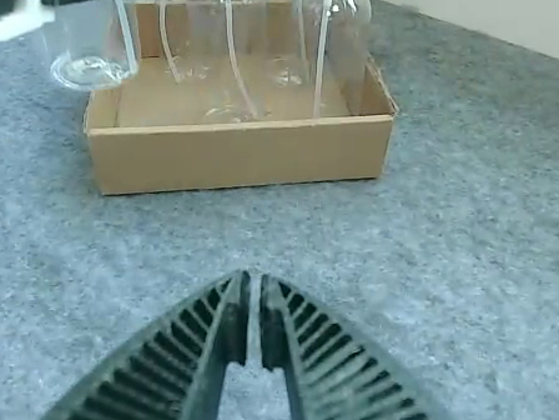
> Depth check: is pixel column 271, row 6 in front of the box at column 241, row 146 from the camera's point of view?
Nope
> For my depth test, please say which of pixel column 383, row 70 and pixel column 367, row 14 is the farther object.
Pixel column 383, row 70
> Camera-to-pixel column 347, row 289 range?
0.256 m
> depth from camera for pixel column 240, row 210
0.289 m
